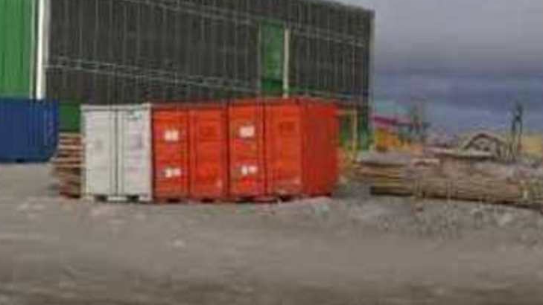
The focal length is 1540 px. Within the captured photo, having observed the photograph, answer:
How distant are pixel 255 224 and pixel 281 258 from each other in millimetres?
4932

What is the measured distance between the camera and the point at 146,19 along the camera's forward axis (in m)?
72.5

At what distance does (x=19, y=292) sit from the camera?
2144 centimetres

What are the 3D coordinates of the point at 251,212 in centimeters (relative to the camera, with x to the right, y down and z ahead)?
(-45, 135, 3490)

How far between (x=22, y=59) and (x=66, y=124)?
186 inches

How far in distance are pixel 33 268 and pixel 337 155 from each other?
1398cm

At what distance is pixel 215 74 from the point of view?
7797cm

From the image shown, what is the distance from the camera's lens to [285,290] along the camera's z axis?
923 inches

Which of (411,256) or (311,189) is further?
(311,189)

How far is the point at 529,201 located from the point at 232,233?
33.2ft

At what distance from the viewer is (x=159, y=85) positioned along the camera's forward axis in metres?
73.6

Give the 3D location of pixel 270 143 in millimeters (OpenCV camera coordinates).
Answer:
(-18, -221, 36677)

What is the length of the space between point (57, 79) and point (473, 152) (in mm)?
18072

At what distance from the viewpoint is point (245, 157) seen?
3697cm

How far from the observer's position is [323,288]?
78.9ft

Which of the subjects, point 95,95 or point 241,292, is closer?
point 241,292

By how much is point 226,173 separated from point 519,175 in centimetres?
1024

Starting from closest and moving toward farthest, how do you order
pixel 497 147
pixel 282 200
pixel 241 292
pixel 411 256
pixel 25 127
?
pixel 241 292 < pixel 411 256 < pixel 282 200 < pixel 25 127 < pixel 497 147

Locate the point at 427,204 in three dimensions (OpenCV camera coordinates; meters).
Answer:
(3.66, 1.23, 36.35)

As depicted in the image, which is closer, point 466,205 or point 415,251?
point 415,251

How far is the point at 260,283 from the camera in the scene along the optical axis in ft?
80.0

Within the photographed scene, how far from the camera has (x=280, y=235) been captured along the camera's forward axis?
32.3m

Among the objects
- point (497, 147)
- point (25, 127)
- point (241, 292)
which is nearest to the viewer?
point (241, 292)
